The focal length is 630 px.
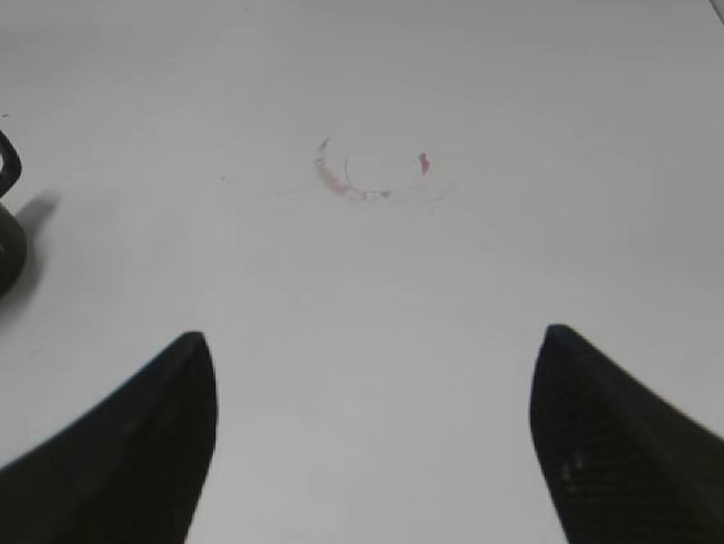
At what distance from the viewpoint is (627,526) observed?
8.4 centimetres

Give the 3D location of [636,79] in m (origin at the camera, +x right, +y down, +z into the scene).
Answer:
(0.218, -0.153, 0.494)

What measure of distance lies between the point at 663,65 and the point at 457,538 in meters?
0.406

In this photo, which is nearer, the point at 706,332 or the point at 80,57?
the point at 706,332

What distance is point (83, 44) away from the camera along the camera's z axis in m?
0.551

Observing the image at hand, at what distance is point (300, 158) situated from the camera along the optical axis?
0.460 meters

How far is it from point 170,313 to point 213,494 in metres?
0.114

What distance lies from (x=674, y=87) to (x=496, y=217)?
0.201 meters

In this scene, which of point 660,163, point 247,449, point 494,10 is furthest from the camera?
point 494,10

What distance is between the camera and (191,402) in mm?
107

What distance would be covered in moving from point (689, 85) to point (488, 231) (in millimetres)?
224

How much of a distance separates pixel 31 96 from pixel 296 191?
24.3 cm

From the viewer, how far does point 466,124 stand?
0.473 m

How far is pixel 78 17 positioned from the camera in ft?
1.890

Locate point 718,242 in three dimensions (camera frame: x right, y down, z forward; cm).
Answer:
(22.6, -1.9, 39.7)

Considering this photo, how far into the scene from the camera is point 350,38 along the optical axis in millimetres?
544

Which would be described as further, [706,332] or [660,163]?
[660,163]

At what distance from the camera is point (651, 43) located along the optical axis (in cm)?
52.2

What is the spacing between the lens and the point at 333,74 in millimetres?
514

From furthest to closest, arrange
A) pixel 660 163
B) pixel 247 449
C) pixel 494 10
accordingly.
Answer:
pixel 494 10 → pixel 660 163 → pixel 247 449

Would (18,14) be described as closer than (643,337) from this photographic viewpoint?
No

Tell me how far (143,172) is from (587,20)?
1.291ft

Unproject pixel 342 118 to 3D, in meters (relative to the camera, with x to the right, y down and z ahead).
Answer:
(-0.015, -0.118, 0.483)
